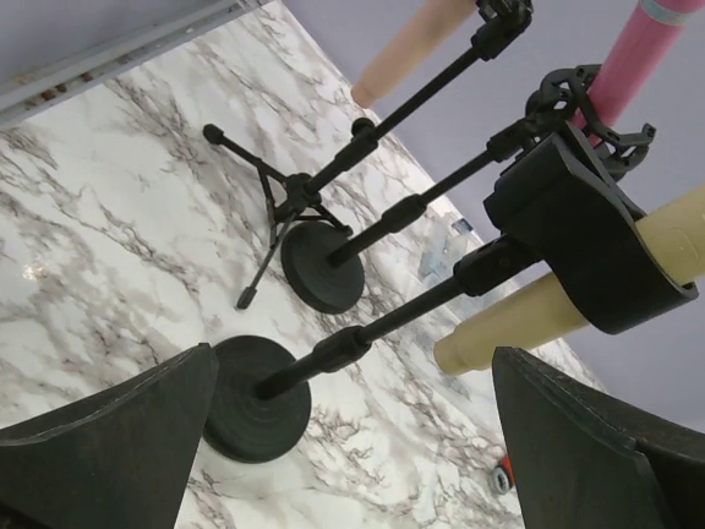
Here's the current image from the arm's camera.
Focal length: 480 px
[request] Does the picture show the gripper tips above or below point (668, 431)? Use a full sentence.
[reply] In the picture, the gripper tips are above point (668, 431).
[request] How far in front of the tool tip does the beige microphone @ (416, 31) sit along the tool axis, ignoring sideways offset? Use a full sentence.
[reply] Counting only the direction the gripper points, the beige microphone @ (416, 31) is ahead of the jaw tips by 14.1 in.
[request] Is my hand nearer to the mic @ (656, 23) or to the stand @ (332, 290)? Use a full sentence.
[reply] Comparing distances from the fingertips to the mic @ (656, 23) and to the stand @ (332, 290), the shorter one belongs to the mic.
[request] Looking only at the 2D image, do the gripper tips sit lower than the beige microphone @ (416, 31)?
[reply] Yes.
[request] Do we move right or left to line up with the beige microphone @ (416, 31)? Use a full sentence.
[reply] From the hand's current position, the beige microphone @ (416, 31) is to the right.
